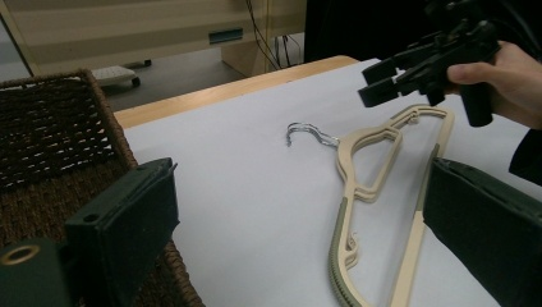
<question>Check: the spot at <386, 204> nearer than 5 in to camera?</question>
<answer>no</answer>
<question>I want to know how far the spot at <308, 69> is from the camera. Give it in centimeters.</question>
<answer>roughly 67.2 cm</answer>
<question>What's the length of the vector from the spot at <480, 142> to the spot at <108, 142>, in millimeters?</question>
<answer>roughly 537 mm</answer>
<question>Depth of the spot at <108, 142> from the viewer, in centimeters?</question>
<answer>roughly 34.5 cm</answer>
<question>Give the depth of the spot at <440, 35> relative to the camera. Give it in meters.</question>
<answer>roughly 0.305 m</answer>
